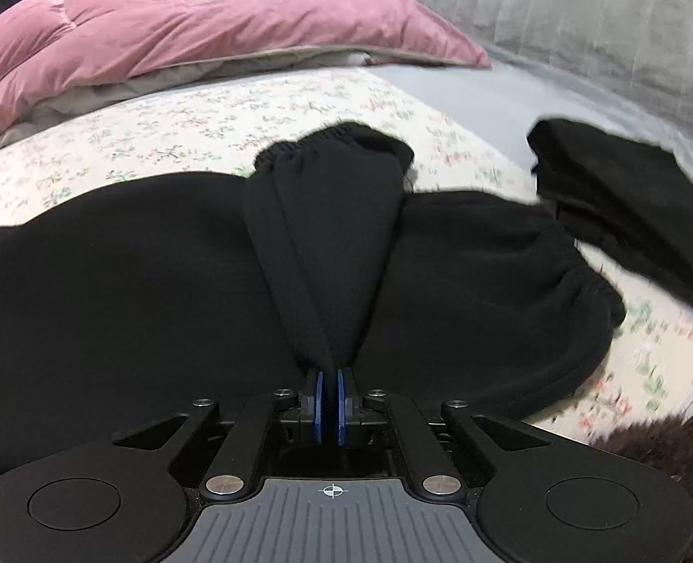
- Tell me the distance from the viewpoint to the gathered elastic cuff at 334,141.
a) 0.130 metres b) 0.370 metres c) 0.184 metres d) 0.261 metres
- d)
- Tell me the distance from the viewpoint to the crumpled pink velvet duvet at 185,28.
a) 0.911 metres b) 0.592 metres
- b)
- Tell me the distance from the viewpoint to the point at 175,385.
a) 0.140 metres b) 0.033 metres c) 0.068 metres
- a)
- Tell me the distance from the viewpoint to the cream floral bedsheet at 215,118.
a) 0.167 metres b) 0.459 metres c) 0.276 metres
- b)
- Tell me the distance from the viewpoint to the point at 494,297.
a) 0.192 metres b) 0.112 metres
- a)
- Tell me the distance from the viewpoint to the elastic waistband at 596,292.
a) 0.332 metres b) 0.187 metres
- b)
